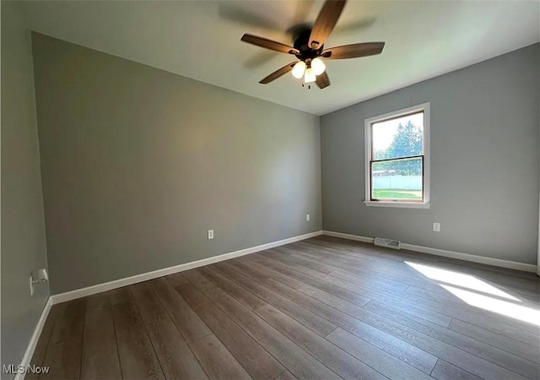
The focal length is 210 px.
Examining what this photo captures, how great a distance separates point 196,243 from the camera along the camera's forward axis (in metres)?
2.91

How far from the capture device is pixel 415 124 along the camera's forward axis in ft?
11.0

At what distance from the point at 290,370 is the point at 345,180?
3.55 m

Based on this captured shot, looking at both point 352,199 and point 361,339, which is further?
point 352,199

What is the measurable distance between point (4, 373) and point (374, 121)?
15.4ft

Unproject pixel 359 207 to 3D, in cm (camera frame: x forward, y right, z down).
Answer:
(404, 171, 33)

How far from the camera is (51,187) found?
6.63ft

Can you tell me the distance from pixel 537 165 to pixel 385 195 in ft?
5.66

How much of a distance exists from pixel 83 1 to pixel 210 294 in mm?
2738

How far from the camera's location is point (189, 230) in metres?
2.85

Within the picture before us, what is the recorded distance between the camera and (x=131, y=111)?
244 centimetres

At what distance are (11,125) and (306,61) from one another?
7.66 feet

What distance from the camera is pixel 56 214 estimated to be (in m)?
2.04

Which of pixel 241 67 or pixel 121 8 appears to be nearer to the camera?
pixel 121 8

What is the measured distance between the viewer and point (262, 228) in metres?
3.64

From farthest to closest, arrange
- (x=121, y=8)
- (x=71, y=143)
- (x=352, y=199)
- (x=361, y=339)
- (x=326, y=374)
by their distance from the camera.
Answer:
1. (x=352, y=199)
2. (x=71, y=143)
3. (x=121, y=8)
4. (x=361, y=339)
5. (x=326, y=374)

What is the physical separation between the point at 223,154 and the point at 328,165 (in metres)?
2.37

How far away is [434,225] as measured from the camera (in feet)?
10.3

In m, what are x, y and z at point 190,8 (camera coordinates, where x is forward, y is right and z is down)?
(1.78, -0.67, -1.53)

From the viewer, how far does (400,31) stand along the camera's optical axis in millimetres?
2088

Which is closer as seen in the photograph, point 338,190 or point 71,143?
point 71,143

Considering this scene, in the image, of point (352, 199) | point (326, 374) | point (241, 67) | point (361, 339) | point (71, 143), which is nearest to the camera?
point (326, 374)

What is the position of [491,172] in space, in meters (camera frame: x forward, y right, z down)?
(2.68, 2.80, -0.22)
